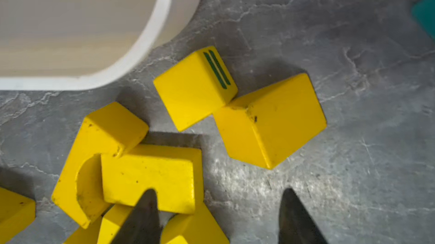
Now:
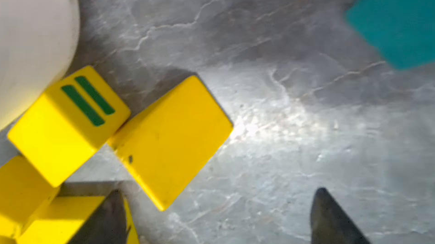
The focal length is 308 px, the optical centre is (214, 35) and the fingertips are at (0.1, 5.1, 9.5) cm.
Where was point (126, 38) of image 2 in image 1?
[231, 12]
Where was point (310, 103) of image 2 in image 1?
[375, 79]
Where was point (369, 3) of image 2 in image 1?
out of view
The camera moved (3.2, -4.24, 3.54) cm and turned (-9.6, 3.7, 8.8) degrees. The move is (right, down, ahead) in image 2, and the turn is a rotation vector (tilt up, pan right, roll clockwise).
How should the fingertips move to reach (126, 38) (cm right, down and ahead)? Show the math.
In image 1: (231, 12)
Lens distortion: small
With the camera's turn undone = (231, 12) rotated by (9.6, -3.7, -8.8) degrees = (203, -42)
Shift in y = -42 - 38 = -80 px
Pixels from centre = -42 - 35 = -77 px
Depth = (focal length · move down - pixels from centre · move ahead) / shift = (308 · (-4.24) - (-77) · 3.54) / (-80) = (-1305.92 - (-272.58)) / (-80) = -1033.34 / (-80) = 12.9 cm
Right of the camera = (x - centre x) · depth / focal length = (126 - 214) · 12.9 / 308 = -3.7 cm
Down from the camera = (y - centre y) · depth / focal length = (38 - 35) · 12.9 / 308 = 0.1 cm
From the fingertips = (right, down, depth) - fingertips = (-3.7, 0.1, 12.9) - (0.1, 5.1, 9.5) = (-3.8, -5.0, 3.4) cm
Between the fingers? no
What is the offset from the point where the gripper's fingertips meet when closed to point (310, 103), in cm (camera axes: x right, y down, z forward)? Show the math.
In image 1: (375, 79)
Lens distortion: small
With the camera's turn undone = (375, 79) rotated by (9.6, -3.7, -8.8) degrees = (351, 4)
Shift in y = 4 - 103 = -99 px
Pixels from centre = 4 - 35 = -31 px
Depth = (focal length · move down - pixels from centre · move ahead) / shift = (308 · (-4.24) - (-31) · 3.54) / (-99) = (-1305.92 - (-109.74)) / (-99) = -1196.18 / (-99) = 12.1 cm
Right of the camera ≈ 3.8 cm
Down from the camera ≈ 2.5 cm
From the fingertips = (right, down, depth) - fingertips = (3.8, 2.5, 12.1) - (0.1, 5.1, 9.5) = (3.7, -2.6, 2.6) cm
Between the fingers? no
